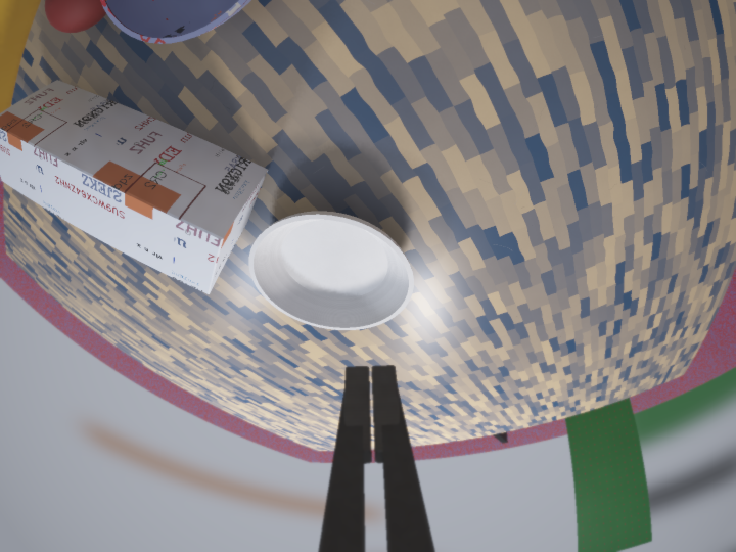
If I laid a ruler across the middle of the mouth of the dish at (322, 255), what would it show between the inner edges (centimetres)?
roughly 10.5 cm
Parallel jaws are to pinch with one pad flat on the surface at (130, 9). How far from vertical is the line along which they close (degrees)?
roughly 66 deg
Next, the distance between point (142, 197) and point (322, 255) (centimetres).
roughly 12.5 cm
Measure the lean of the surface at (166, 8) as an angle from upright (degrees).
roughly 47 deg
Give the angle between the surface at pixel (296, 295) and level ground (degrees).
roughly 45 deg
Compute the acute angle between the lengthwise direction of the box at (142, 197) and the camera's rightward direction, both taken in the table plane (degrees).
roughly 31 deg
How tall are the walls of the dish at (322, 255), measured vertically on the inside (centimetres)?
roughly 1.9 cm
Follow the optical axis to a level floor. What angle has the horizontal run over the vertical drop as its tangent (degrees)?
roughly 47 deg
